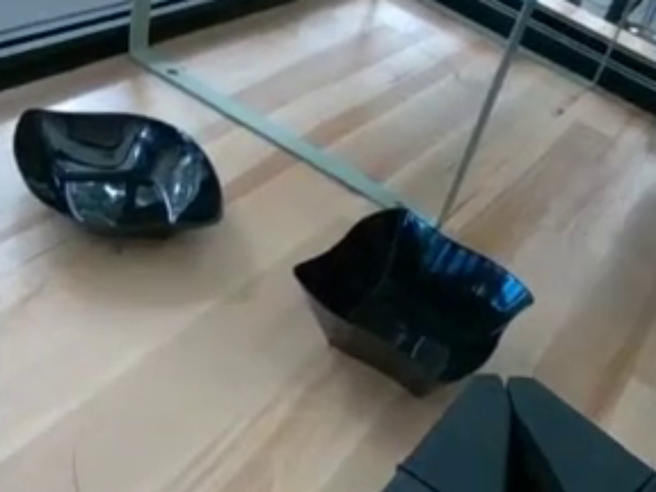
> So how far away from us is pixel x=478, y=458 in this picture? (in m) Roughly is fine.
0.07
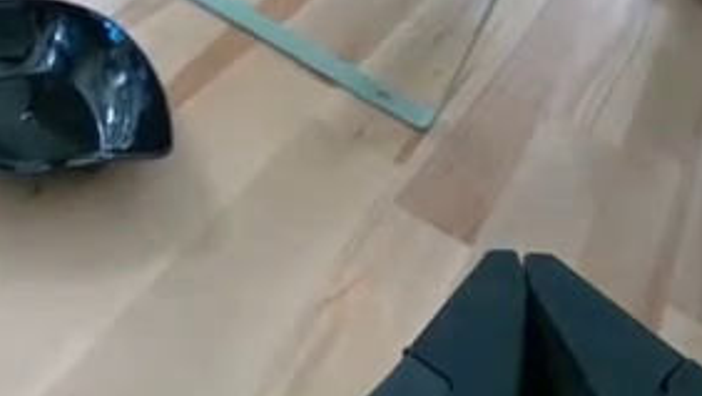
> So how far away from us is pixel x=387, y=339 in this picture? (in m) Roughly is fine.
0.30
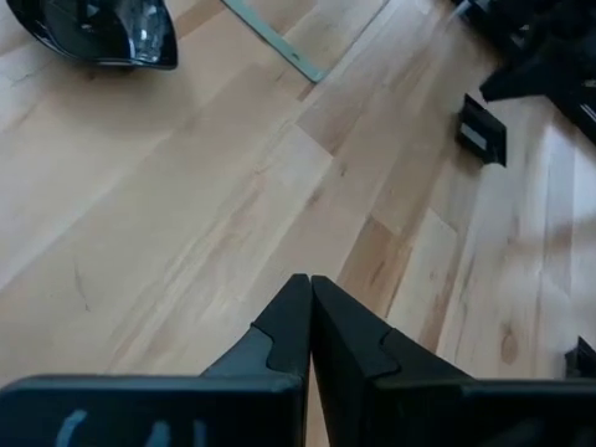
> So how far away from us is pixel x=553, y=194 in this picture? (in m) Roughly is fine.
0.45
